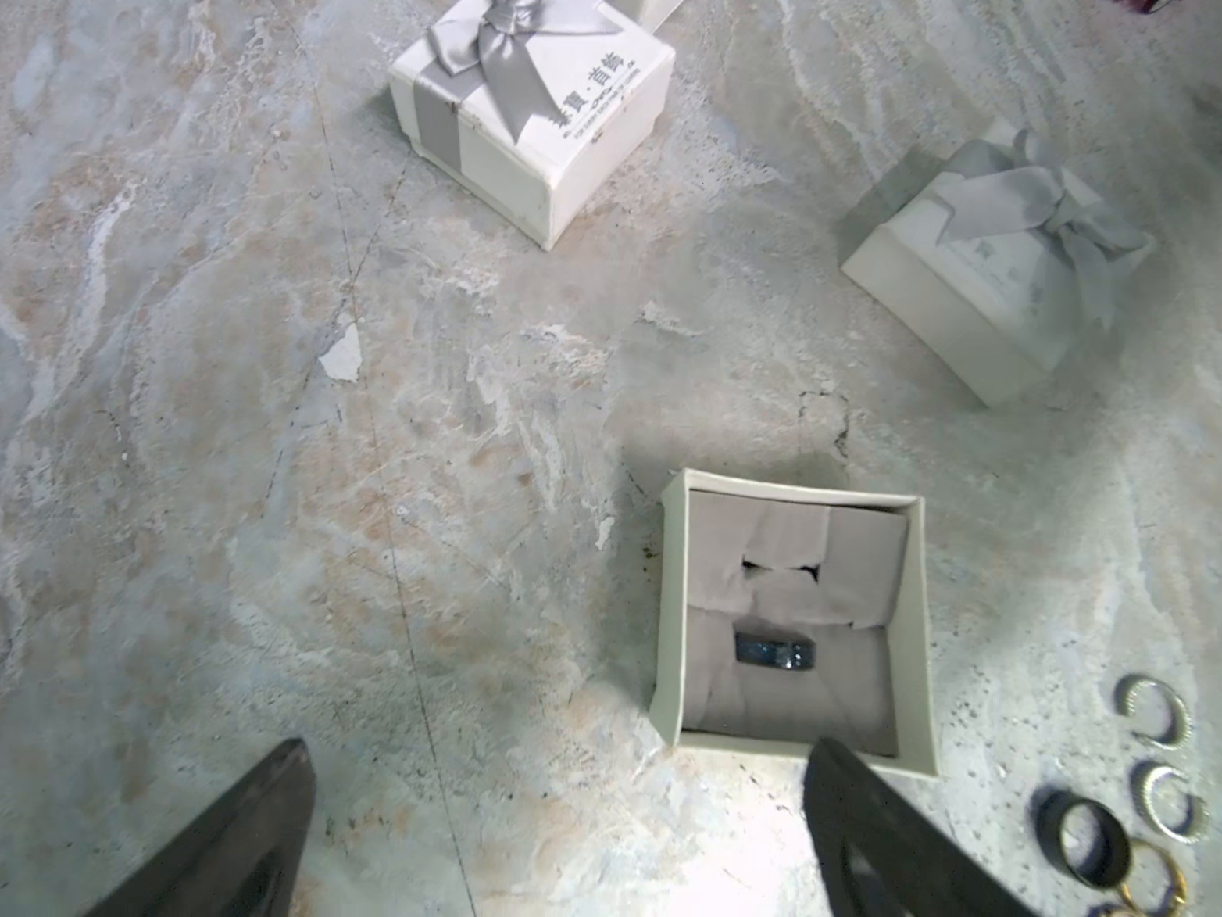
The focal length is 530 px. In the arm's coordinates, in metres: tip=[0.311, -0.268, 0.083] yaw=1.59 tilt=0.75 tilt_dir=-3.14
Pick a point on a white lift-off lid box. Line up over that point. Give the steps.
White lift-off lid box: pixel (982, 296)
Going straight down, the gripper lands at: (554, 697)
Offset right in the picture ≈ 0.146 m
Offset up in the picture ≈ 0.121 m
Picture right, in the arm's axes = (cos(yaw), sin(yaw)) = (cos(1.59), sin(1.59)) = (-0.019, 1.000)
Picture up, in the arm's axes = (-sin(yaw), cos(yaw)) = (-1.000, -0.019)
Move = offset right × picture right + offset up × picture up = 0.146 × (-0.019, 1.000) + 0.121 × (-1.000, -0.019) = (-0.124, 0.144) m
Goal = tip + move = (0.311, -0.268) + (-0.124, 0.144) = (0.187, -0.124) m
Distance to move = √((-0.124)² + 0.144²) = 0.190 m
Already lined up (within 0.02 m)? 0.190 ≥ 0.02, so no
